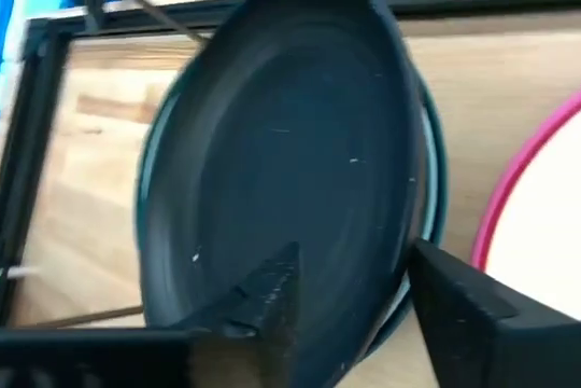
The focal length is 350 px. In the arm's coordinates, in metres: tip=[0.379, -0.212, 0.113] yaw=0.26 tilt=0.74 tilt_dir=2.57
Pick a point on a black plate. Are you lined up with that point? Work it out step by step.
Black plate: pixel (283, 162)
Going straight down, the gripper lands at: (430, 253)
Offset right in the image ≈ -0.062 m
Offset up in the image ≈ 0.048 m
Image right, in the arm's axes = (cos(yaw), sin(yaw)) = (cos(0.26), sin(0.26)) = (0.966, 0.257)
Image up, in the arm's axes = (-sin(yaw), cos(yaw)) = (-0.257, 0.966)
Move = offset right × image right + offset up × image up = -0.062 × (0.966, 0.257) + 0.048 × (-0.257, 0.966) = (-0.072, 0.030) m
Goal = tip + move = (0.379, -0.212) + (-0.072, 0.030) = (0.307, -0.182) m
Length of the move = √((-0.072)² + 0.030²) = 0.078 m
Lined up (within 0.02 m)? 0.078 ≥ 0.02, so no
